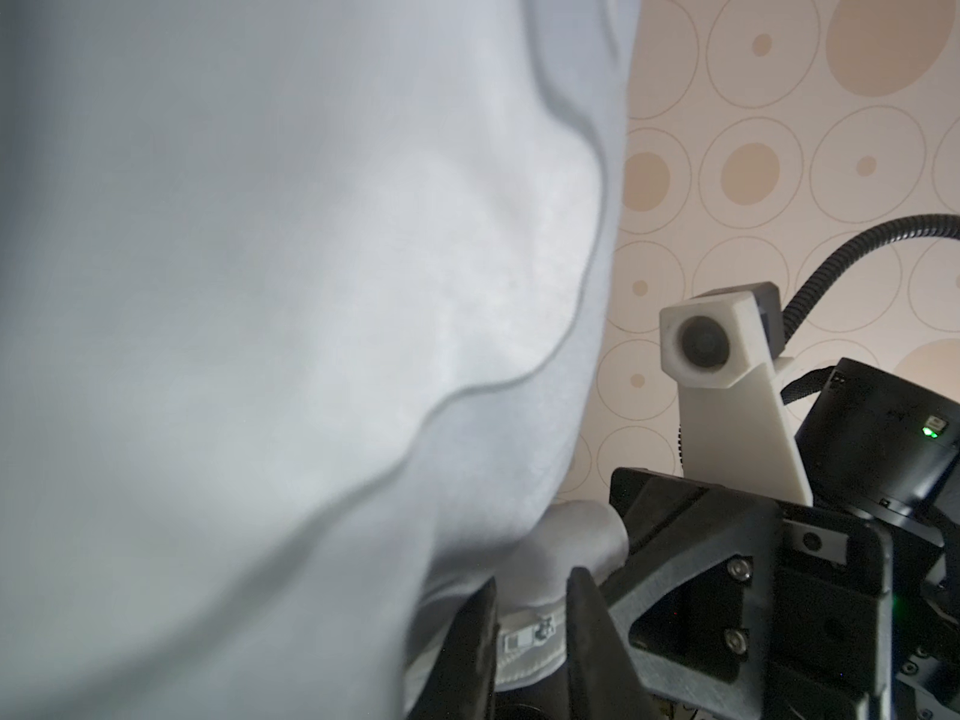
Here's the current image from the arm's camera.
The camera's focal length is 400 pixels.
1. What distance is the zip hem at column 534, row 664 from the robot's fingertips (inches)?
1.2
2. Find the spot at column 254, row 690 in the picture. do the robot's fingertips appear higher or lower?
higher
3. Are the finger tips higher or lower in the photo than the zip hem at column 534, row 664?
higher
